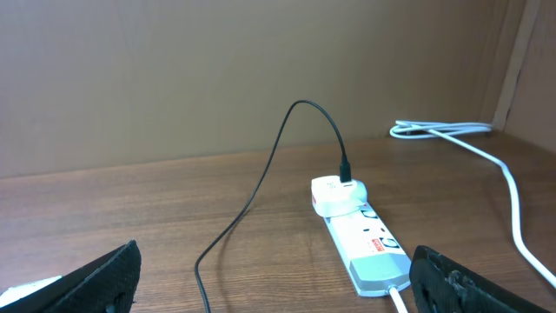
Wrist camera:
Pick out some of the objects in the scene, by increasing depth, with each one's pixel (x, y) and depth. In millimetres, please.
white power adapter: [376, 265], 288 mm
white power strip: [376, 265], 288 mm
white cable: [402, 129], 622 mm

